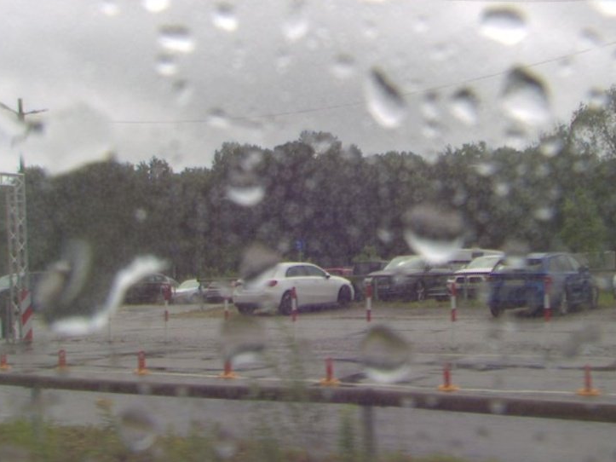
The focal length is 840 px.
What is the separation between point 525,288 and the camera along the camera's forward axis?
62.3ft

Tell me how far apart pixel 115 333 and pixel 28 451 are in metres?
13.5

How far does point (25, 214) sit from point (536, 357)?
11.5m

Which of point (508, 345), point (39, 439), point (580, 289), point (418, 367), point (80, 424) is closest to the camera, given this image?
point (39, 439)

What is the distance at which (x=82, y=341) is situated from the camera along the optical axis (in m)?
17.9

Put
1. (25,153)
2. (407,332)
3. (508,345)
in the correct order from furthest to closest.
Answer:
(25,153), (407,332), (508,345)

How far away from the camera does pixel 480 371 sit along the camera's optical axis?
35.3ft

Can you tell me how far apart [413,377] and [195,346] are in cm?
643

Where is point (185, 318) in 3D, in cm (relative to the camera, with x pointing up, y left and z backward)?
(-249, 358, -2443)

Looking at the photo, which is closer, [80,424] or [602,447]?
[602,447]

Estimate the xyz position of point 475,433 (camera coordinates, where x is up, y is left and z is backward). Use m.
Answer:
(-1.64, -1.42, -6.90)

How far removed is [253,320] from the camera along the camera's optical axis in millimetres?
22238

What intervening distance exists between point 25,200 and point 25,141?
1852 cm

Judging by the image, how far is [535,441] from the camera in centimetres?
651

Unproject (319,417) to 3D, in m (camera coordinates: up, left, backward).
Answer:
(-0.98, -0.06, -4.52)

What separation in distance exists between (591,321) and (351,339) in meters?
5.81

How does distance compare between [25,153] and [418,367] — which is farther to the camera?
[25,153]

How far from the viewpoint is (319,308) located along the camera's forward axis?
2671 cm

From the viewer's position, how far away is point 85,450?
6556mm

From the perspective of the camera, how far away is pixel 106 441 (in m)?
6.26

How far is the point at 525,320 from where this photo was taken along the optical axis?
724 inches

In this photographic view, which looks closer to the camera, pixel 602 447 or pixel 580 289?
pixel 602 447

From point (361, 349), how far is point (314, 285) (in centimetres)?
1083
